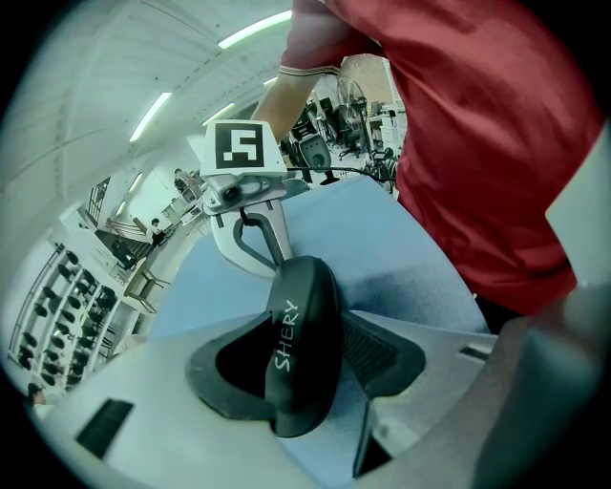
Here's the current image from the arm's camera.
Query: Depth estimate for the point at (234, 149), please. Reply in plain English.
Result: It's roughly 130 mm from the lens.
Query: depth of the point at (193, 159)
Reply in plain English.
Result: I'd estimate 3250 mm.
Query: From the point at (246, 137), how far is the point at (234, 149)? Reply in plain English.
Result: Roughly 22 mm in a straight line.
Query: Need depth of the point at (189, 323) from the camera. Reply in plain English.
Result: About 207 mm from the camera.
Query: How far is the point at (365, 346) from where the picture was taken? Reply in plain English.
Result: Maybe 63 mm.
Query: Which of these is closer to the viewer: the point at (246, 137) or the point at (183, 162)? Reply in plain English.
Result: The point at (246, 137), I think.
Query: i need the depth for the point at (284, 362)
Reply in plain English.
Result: Somewhere near 82 mm.
